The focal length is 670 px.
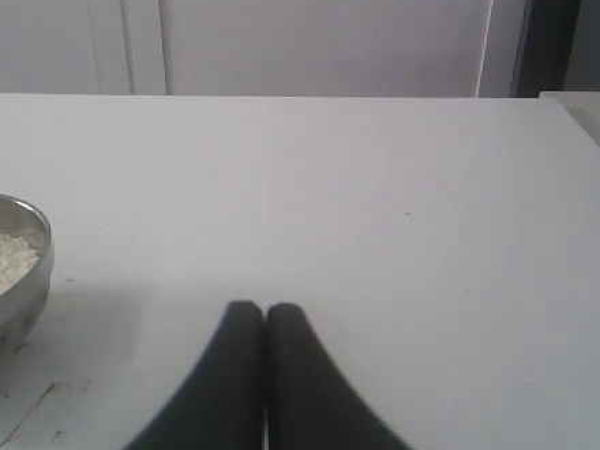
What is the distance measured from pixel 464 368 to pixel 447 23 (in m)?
0.872

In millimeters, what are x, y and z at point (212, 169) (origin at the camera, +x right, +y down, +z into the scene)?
(-77, -48, 580)

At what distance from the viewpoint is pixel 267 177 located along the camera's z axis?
57.0cm

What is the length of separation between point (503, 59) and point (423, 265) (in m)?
0.816

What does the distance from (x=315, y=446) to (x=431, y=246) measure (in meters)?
0.426

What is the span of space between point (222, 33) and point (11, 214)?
0.805 m

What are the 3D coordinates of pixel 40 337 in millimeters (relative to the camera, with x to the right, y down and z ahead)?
(-155, 67, 400)

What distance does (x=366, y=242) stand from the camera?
0.494 m

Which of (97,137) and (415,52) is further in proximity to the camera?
(415,52)

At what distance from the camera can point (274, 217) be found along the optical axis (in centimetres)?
51.7

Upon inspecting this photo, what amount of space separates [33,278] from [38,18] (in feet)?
2.984

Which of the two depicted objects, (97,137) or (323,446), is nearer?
(323,446)

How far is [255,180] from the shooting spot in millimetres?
565

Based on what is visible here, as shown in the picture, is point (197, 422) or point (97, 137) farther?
point (97, 137)

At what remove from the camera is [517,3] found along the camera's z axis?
1.119 meters

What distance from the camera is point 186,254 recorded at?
0.476 m

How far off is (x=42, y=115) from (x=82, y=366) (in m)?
0.380

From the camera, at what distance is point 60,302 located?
429 millimetres

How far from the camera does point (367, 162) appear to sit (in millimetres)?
598

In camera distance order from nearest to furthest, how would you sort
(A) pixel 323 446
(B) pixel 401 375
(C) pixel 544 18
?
1. (A) pixel 323 446
2. (B) pixel 401 375
3. (C) pixel 544 18

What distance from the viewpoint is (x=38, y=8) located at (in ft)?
3.614

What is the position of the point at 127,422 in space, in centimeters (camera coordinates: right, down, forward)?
(-8.8, 10.0, 35.0)

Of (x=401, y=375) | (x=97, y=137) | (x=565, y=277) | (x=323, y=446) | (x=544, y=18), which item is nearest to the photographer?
(x=323, y=446)
